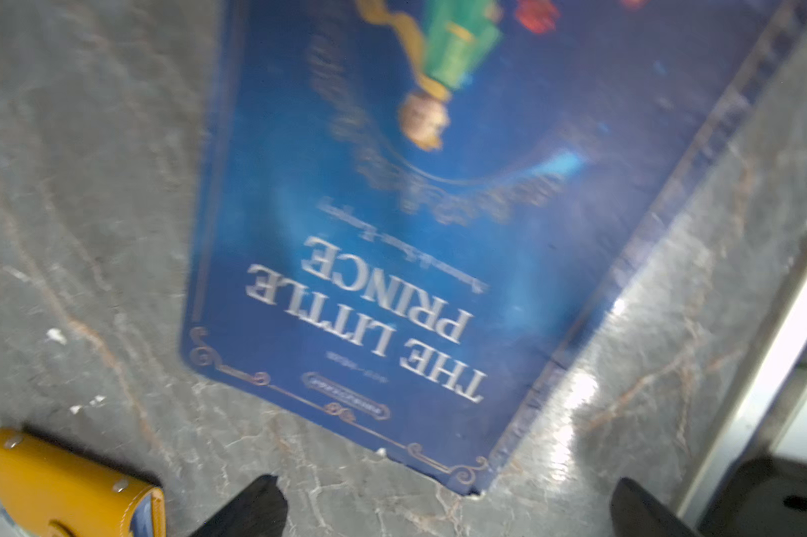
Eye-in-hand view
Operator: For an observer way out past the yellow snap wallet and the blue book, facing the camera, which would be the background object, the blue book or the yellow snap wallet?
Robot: The blue book
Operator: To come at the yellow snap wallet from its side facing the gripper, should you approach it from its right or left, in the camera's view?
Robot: Right
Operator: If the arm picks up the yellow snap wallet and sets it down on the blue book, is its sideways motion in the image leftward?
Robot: No
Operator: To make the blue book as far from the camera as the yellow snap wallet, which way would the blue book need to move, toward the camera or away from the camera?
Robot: Away from the camera
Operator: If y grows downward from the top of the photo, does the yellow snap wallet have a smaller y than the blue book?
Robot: No
